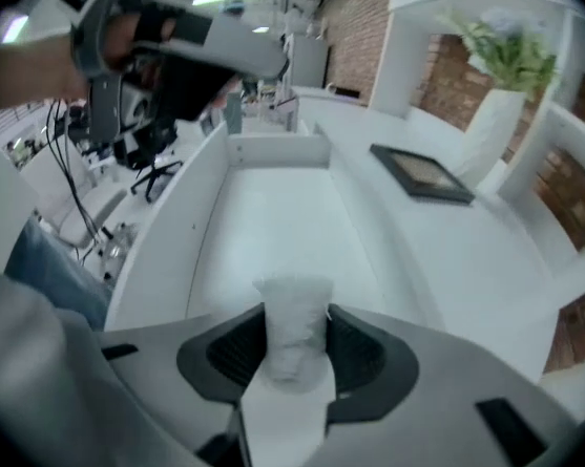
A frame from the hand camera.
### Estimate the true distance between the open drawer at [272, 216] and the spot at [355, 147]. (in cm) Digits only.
18.7

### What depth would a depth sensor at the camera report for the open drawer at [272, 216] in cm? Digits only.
28.7

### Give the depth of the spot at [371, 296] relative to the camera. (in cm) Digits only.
20.2

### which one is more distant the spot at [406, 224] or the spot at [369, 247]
spot at [369, 247]

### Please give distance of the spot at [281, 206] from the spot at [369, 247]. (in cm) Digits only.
17.5

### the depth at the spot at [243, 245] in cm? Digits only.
24.7

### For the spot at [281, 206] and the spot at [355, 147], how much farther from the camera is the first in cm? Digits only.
7.9

